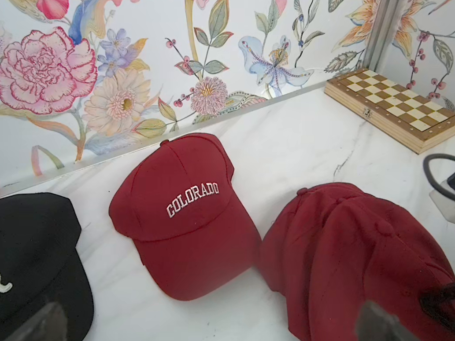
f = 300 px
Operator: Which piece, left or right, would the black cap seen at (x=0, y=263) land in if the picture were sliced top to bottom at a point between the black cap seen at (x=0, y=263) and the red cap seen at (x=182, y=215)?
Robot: left
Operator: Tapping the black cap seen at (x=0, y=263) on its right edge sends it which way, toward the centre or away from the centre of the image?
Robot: away from the centre
